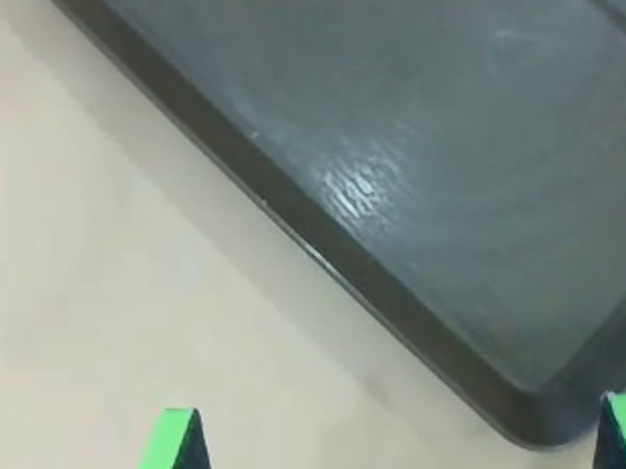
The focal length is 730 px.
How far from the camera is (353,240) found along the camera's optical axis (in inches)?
13.37

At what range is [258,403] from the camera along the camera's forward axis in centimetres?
34.6

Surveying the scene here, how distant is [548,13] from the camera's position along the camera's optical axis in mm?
337

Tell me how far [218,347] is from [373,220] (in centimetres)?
9.7

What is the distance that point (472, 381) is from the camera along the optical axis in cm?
31.4

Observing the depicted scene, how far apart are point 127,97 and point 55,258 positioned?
0.299 feet

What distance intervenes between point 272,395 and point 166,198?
110mm

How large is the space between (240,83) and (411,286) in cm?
12.9

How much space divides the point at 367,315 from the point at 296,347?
0.037m

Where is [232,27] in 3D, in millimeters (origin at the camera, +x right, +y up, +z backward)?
(-42, 104, -358)

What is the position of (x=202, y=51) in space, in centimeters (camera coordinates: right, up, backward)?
(-5.7, 9.2, -35.9)

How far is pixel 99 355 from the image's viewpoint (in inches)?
14.11

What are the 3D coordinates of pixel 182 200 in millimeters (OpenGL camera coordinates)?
(-65, 17, -359)

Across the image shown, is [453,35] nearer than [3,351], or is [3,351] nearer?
[453,35]

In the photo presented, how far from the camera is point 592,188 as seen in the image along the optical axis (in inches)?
12.89

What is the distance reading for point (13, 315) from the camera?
1.204ft

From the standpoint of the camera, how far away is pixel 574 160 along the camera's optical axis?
1.081ft

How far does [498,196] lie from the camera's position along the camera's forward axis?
13.12 inches

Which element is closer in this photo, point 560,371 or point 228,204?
point 560,371

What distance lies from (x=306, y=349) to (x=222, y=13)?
0.566 feet

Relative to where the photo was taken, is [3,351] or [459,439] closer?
[459,439]
